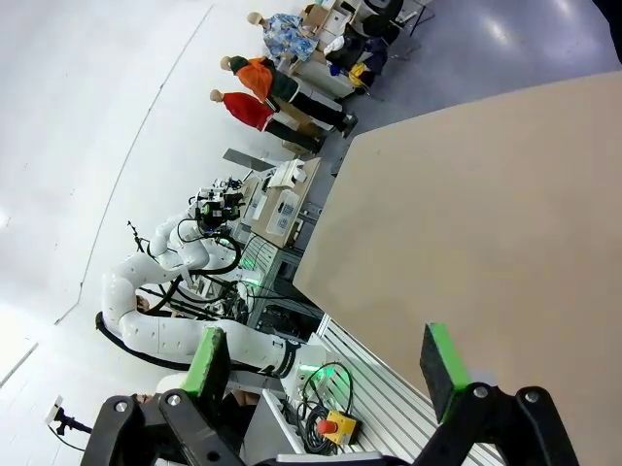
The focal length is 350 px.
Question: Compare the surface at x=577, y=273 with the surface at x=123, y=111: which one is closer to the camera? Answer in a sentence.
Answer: The surface at x=577, y=273 is nearer the lens.

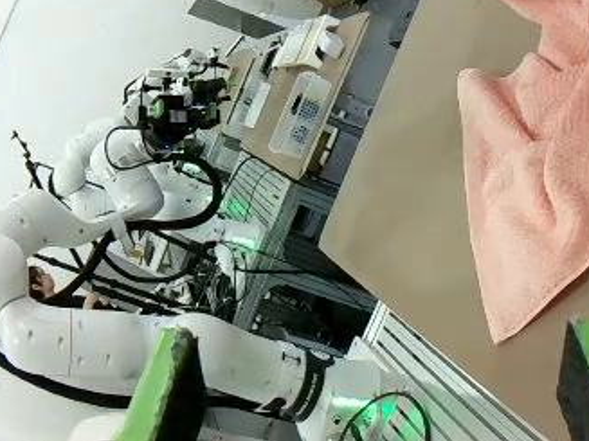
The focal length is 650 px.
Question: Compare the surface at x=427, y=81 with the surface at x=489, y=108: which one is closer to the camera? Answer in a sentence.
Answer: The surface at x=489, y=108 is nearer the lens.

